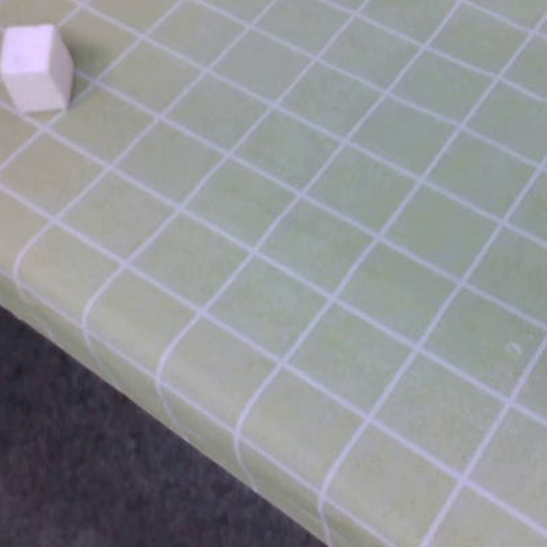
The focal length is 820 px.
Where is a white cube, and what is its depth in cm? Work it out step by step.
Pixel: (34, 54)
Opposite edges: (33, 27), (38, 110)
Apparent span = sqrt((38 - 33)**2 + (110 - 27)**2) = 83 px
Real span ~ 4.4 cm
Distance = focal length * real span / apparent span = 820 * 4.4 / 83 = 43.5 cm
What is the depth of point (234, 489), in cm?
108.5
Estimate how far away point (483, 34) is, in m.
0.471
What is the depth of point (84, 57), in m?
0.471
